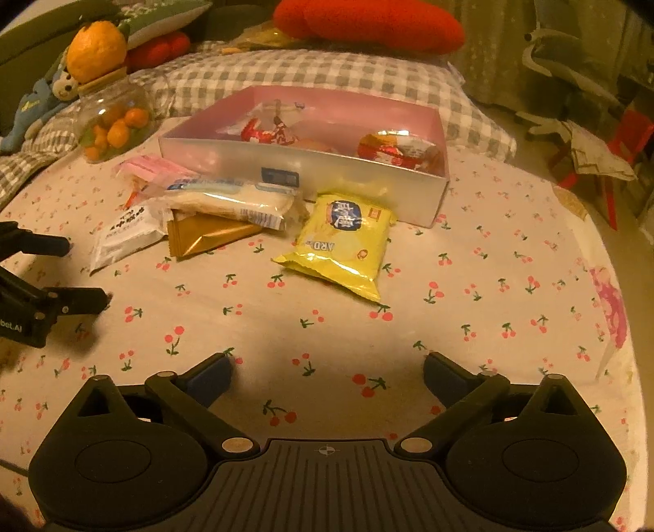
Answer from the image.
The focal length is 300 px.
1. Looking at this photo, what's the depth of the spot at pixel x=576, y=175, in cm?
~82 centimeters
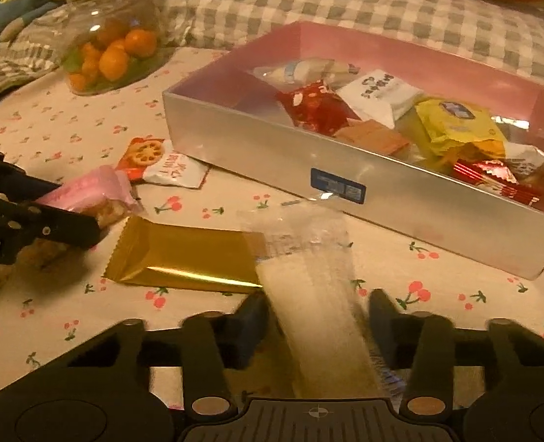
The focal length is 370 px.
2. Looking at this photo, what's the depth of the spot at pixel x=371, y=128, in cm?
~22 centimeters
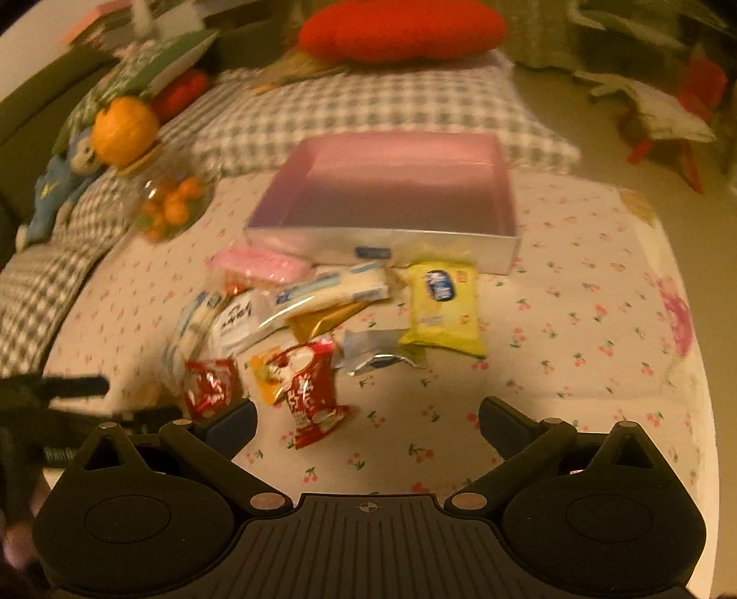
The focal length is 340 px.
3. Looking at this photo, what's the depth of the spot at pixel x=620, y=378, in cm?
~22 centimeters
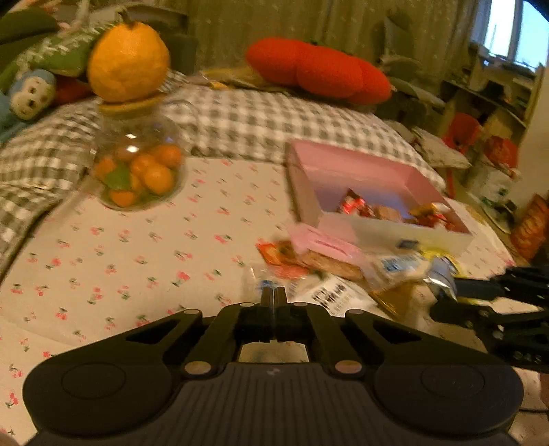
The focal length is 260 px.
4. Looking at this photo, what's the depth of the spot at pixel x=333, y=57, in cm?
~43 centimeters
